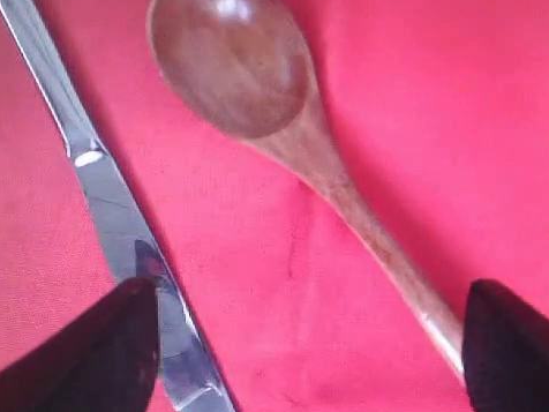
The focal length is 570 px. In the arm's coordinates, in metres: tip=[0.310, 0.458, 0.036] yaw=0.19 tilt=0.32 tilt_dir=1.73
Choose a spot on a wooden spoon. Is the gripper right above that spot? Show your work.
Wooden spoon: at (231, 49)
Going straight down, the gripper lands at: (302, 264)
Gap right in the image ≈ -0.021 m
Gap up in the image ≈ 0.063 m
Image right, in the arm's axes = (cos(yaw), sin(yaw)) = (cos(0.19), sin(0.19)) = (0.982, 0.189)
Image up, in the arm's axes = (-sin(yaw), cos(yaw)) = (-0.189, 0.982)
Move = gap right × image right + gap up × image up = -0.021 × (0.982, 0.189) + 0.063 × (-0.189, 0.982) = (-0.033, 0.058) m
New position = tip + move = (0.310, 0.458) + (-0.033, 0.058) = (0.277, 0.516) m
Distance to move = √((-0.033)² + 0.058²) = 0.067 m
Lined up (within 0.02 m)? 0.067 ≥ 0.02, so no
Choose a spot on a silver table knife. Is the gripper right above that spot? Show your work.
Silver table knife: at (194, 386)
Going straight down, the gripper lands at: (302, 264)
Gap right in the image ≈ -0.030 m
Gap up in the image ≈ -0.034 m
Image right, in the arm's axes = (cos(yaw), sin(yaw)) = (cos(0.19), sin(0.19)) = (0.982, 0.189)
Image up, in the arm's axes = (-sin(yaw), cos(yaw)) = (-0.189, 0.982)
Move = gap right × image right + gap up × image up = -0.030 × (0.982, 0.189) + (-0.034) × (-0.189, 0.982) = (-0.023, -0.039) m
New position = tip + move = (0.310, 0.458) + (-0.023, -0.039) = (0.287, 0.419) m
Distance to move = √((-0.023)² + (-0.039)²) = 0.045 m
Lined up (within 0.02 m)? 0.045 ≥ 0.02, so no
